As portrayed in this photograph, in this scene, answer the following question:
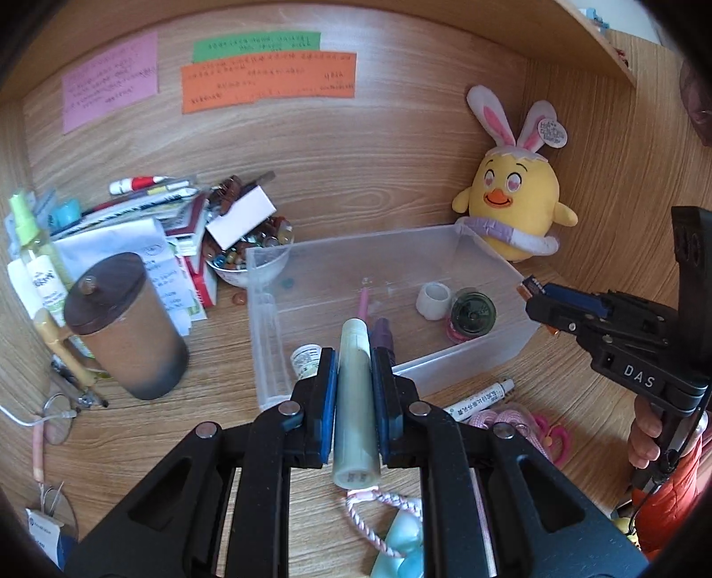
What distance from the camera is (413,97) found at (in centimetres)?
30.1

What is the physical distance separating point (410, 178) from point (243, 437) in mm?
400

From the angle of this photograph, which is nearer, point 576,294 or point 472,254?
point 576,294

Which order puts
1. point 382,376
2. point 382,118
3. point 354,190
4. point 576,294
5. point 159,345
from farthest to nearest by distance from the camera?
point 354,190
point 382,118
point 159,345
point 576,294
point 382,376

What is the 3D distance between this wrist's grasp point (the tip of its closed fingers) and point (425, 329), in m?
0.170

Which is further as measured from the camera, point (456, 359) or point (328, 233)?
point (328, 233)

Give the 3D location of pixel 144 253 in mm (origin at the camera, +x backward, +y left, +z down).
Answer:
(-191, 189, -30)

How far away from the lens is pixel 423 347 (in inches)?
10.42

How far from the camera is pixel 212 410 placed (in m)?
0.197

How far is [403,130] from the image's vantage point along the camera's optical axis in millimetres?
332

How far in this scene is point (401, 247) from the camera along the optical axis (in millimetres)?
302

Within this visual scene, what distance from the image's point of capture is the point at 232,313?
286mm

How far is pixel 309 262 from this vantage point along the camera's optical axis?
0.277m

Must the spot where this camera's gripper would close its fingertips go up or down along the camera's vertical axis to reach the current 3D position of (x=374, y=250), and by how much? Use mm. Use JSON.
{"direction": "up", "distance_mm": 73}

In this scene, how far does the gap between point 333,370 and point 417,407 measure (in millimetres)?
39

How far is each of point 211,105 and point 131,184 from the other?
13.3 cm

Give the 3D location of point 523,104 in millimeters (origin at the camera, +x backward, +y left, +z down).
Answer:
(-333, -302, -326)

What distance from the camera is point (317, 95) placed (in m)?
0.266

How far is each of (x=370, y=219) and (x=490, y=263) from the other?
0.196 metres

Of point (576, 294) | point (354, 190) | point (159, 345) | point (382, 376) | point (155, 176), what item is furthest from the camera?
point (354, 190)

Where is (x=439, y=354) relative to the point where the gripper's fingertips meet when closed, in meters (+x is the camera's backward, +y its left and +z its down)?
(-0.039, -0.056, 0.010)

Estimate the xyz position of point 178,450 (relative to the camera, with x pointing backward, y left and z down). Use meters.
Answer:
(-0.051, 0.047, 0.043)

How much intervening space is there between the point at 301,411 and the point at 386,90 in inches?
14.36

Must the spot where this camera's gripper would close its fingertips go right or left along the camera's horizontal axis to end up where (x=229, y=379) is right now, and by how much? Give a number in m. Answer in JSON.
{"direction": "left", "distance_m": 0.115}

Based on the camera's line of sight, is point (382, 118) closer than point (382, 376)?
No

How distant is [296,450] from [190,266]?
23.5cm

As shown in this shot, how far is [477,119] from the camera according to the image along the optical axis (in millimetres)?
347
